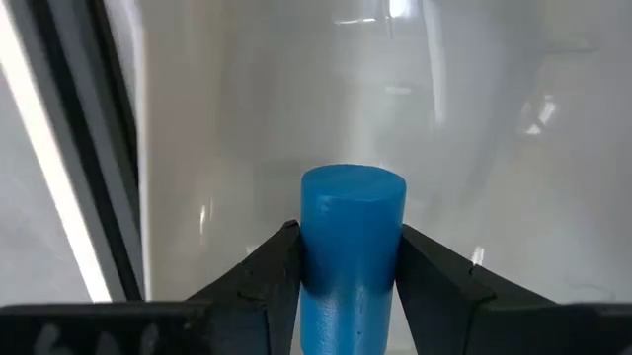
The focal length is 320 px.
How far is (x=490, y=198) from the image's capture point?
152mm

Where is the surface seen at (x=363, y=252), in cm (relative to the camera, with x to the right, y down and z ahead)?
(1.2, 2.0, 8.8)

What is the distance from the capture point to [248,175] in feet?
0.457

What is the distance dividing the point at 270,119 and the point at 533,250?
0.494ft

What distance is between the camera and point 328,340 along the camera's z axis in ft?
0.316

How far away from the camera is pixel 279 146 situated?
13.5cm

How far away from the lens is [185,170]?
0.449 feet

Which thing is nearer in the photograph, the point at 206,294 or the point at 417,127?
the point at 206,294

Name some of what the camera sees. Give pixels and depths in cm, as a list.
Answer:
- blue block [352, 222]: 8.6 cm

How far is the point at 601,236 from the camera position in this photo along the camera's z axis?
16.5 cm

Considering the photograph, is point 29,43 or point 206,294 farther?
point 29,43

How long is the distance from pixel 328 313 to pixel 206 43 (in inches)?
4.12

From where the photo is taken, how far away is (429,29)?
12.2cm

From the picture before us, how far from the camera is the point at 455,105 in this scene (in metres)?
0.133

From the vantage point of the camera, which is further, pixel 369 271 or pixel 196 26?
pixel 196 26

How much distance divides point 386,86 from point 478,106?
0.041 meters

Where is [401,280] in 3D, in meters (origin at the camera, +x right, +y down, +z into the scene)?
(0.024, 0.029, 0.093)

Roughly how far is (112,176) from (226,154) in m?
0.050
